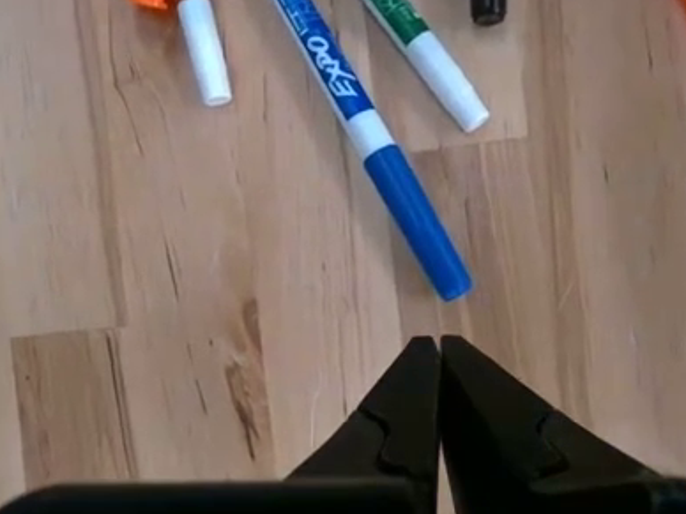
Estimate the distance between the camera and pixel (667, 306).
A: 3.2 inches B: 6.1 inches
-> B: 6.1 inches
Where along the depth axis is pixel (133, 479), counting from the camera?
A: 7.5 inches B: 4.6 inches C: 2.8 inches
-> A: 7.5 inches
What's the as-the-crow-flies distance from pixel (667, 306) to pixel (34, 149)?
A: 36.8 inches B: 8.1 inches C: 17.2 inches D: 3.8 inches
-> B: 8.1 inches
Depth-wise, how much farther is pixel (34, 149) than pixel (379, 172)?
A: 6.6 inches B: 1.4 inches C: 14.3 inches D: 3.0 inches
-> B: 1.4 inches
How far off is pixel (557, 230) from pixel (409, 80)?
A: 4.7 inches B: 0.7 inches C: 2.5 inches D: 1.3 inches
-> C: 2.5 inches
If you stretched a string from pixel (133, 479) straight to pixel (379, 172), how long would it be?
A: 5.0 inches B: 8.1 inches
-> A: 5.0 inches
